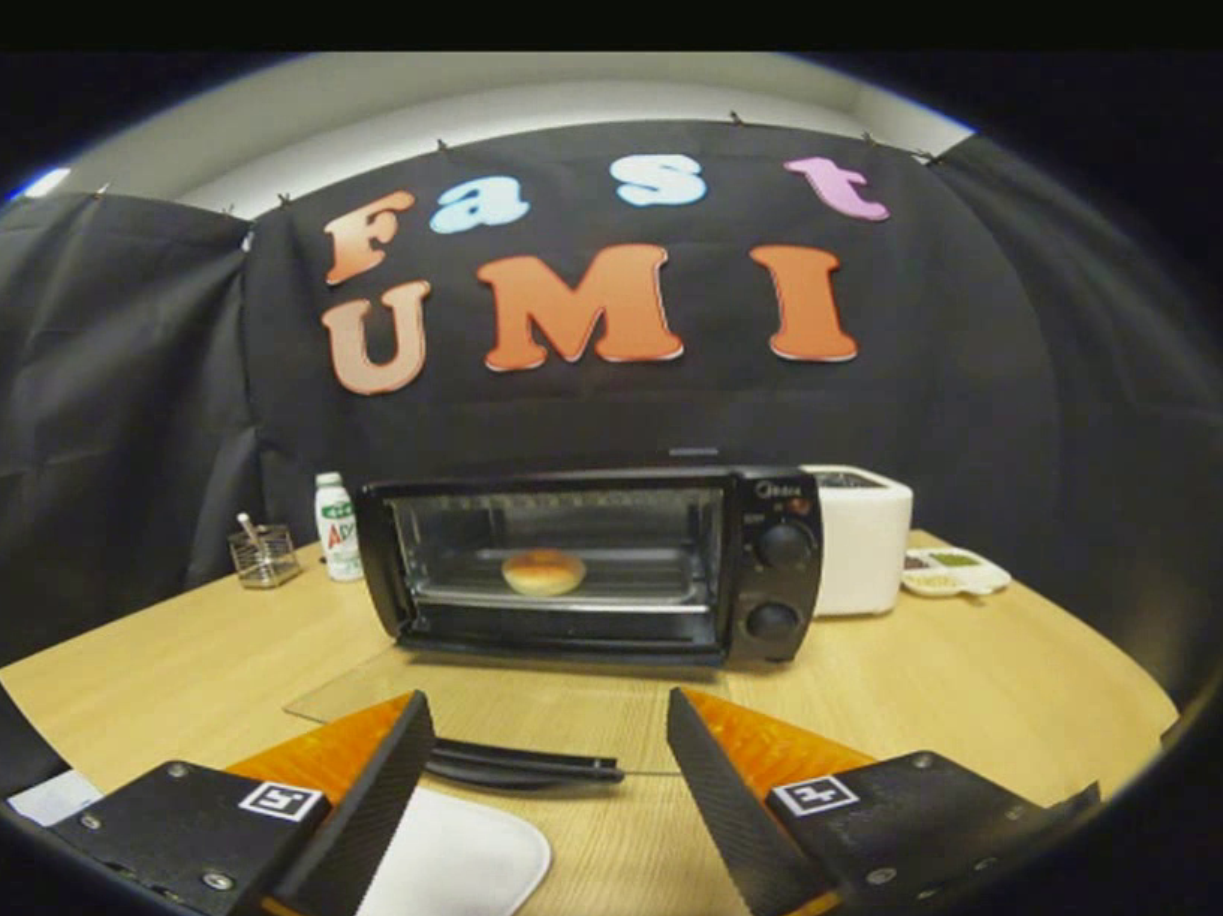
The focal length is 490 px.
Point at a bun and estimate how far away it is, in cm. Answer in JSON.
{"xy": [541, 572], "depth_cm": 39.5}
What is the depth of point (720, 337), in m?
0.76
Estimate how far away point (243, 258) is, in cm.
94.8
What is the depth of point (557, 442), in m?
0.90
